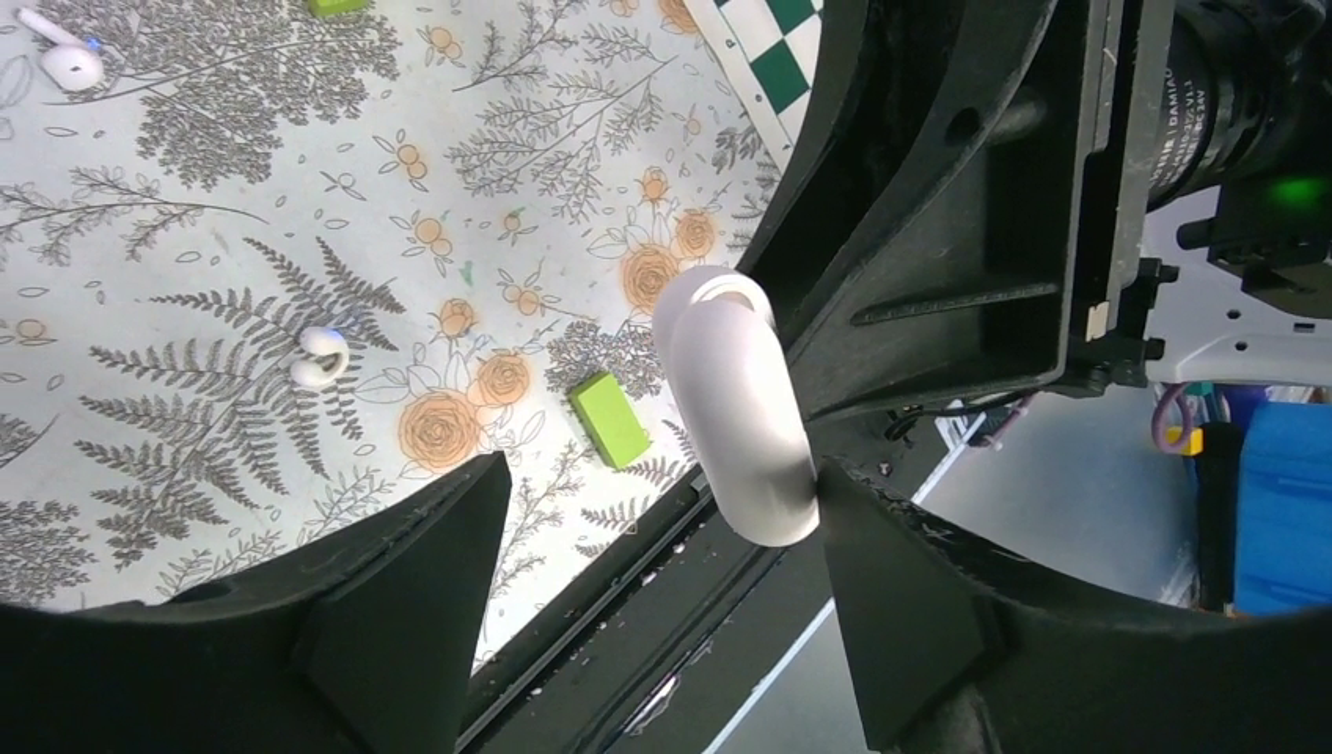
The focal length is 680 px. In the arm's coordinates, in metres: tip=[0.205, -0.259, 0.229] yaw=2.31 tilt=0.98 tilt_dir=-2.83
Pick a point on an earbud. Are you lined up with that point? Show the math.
Earbud: pixel (321, 338)
Spot straight below the gripper: (431, 416)
Offset right in the image ≈ -0.051 m
Offset up in the image ≈ 0.037 m
Image right, in the arm's axes = (cos(yaw), sin(yaw)) = (cos(2.31), sin(2.31)) = (-0.674, 0.739)
Image up, in the arm's axes = (-sin(yaw), cos(yaw)) = (-0.739, -0.674)
Move = offset right × image right + offset up × image up = -0.051 × (-0.674, 0.739) + 0.037 × (-0.739, -0.674) = (0.007, -0.063) m
New position = tip + move = (0.205, -0.259) + (0.007, -0.063) = (0.212, -0.322) m
Length of the move = √(0.007² + (-0.063)²) = 0.063 m
Lined up (within 0.02 m)? 0.063 ≥ 0.02, so no
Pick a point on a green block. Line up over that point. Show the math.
Green block: pixel (599, 399)
Spot straight below the gripper: (431, 416)
Offset right in the image ≈ 0.086 m
Offset up in the image ≈ 0.007 m
Image right, in the arm's axes = (cos(yaw), sin(yaw)) = (cos(2.31), sin(2.31)) = (-0.674, 0.739)
Image up, in the arm's axes = (-sin(yaw), cos(yaw)) = (-0.739, -0.674)
Move = offset right × image right + offset up × image up = 0.086 × (-0.674, 0.739) + 0.007 × (-0.739, -0.674) = (-0.063, 0.059) m
New position = tip + move = (0.205, -0.259) + (-0.063, 0.059) = (0.142, -0.200) m
Length of the move = √((-0.063)² + 0.059²) = 0.086 m
Lined up to begin with (within 0.02 m)? 0.086 ≥ 0.02, so no
